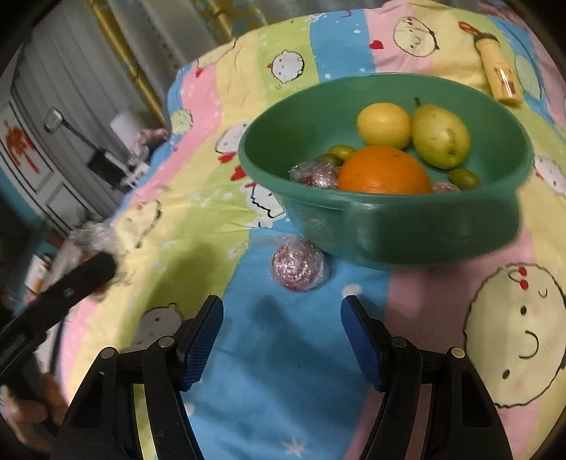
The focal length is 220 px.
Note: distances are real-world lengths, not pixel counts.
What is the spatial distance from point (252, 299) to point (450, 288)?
133 millimetres

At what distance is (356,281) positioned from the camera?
0.130 m

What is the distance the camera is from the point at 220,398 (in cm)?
11.1

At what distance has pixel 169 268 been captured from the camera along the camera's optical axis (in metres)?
0.214

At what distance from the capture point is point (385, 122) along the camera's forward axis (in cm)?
16.4

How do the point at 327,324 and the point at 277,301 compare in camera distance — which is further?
the point at 277,301

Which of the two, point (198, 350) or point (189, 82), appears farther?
point (189, 82)

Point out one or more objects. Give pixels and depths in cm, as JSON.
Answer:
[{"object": "bowl", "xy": [407, 226], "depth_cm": 6.1}]

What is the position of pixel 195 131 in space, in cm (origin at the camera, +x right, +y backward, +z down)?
(-23.1, -49.7, -29.4)

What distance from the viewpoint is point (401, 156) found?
113 mm

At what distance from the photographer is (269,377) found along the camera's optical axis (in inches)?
4.42

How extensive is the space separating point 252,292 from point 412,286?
4.31 inches

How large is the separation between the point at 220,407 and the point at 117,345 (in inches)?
6.39

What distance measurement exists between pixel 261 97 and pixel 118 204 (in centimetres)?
176.8

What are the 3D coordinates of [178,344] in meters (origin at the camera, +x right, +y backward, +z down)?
(-0.041, -0.073, 0.041)

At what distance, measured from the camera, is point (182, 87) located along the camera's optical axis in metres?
0.450

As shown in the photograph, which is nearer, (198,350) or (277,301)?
(198,350)

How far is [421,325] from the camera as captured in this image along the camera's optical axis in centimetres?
9.6
